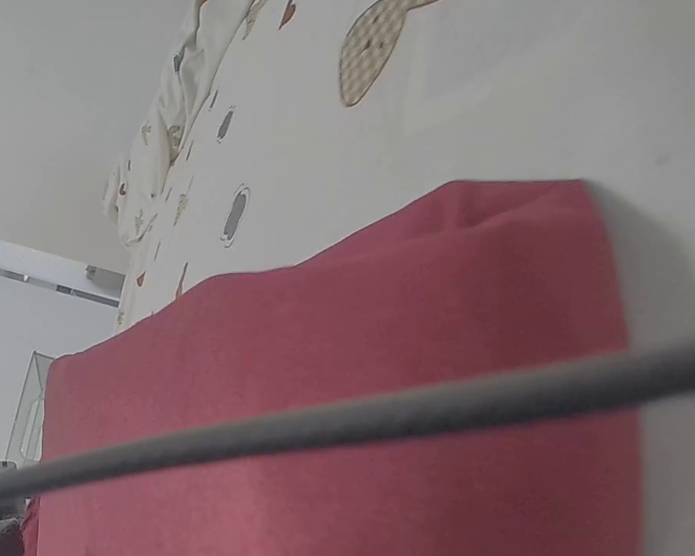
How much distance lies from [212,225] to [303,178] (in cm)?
15.9

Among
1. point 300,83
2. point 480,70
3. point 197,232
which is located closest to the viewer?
point 480,70

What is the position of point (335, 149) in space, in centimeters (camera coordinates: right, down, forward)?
(-0.3, -5.2, 16.4)

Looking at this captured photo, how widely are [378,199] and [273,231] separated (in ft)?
0.27

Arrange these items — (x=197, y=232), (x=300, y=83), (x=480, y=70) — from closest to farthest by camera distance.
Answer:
(x=480, y=70), (x=300, y=83), (x=197, y=232)

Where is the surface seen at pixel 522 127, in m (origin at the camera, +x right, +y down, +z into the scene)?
(0.040, -0.033, 0.089)

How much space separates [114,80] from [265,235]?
4.069 feet

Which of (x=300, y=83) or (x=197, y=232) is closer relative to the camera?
(x=300, y=83)

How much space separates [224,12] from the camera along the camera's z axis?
1.862ft

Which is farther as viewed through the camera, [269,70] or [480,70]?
[269,70]

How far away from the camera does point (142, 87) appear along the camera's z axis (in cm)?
110.5

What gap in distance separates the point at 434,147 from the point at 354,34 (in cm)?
10.3

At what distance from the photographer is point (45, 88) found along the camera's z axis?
1.02 meters

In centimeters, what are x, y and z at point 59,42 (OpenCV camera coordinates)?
(-78.1, -75.4, 90.6)

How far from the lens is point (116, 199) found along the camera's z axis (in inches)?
47.89

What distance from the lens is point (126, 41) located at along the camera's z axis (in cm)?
96.4

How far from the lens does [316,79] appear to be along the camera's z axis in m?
0.20

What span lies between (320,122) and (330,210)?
0.189 feet

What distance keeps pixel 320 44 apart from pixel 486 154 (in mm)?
163

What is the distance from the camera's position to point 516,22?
0.10 m

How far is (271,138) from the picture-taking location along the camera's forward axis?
9.65 inches

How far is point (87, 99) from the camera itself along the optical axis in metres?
1.09
